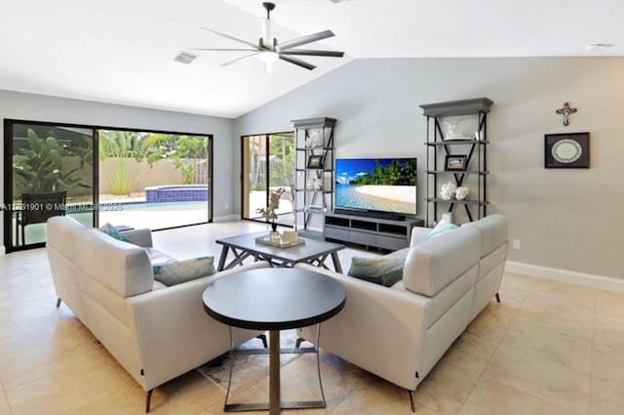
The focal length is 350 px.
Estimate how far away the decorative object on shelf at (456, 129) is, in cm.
467.6
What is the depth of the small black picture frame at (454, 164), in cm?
465.6
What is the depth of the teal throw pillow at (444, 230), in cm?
310.0
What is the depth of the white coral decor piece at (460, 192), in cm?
455.5
